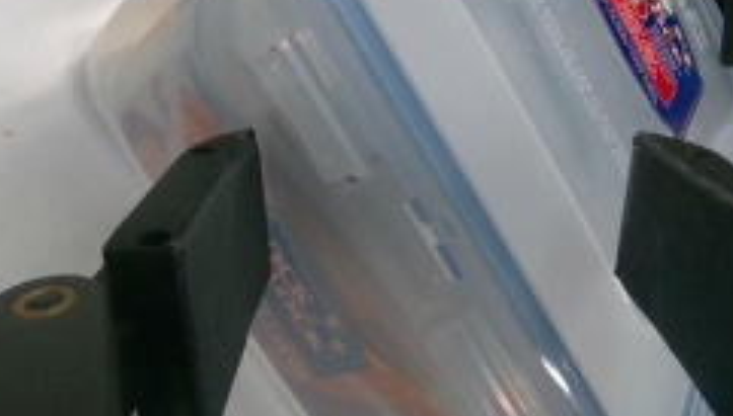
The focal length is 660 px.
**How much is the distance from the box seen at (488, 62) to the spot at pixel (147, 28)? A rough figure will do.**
6 centimeters

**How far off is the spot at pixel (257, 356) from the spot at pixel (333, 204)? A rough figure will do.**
5 centimeters

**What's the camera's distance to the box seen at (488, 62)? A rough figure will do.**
10 centimeters

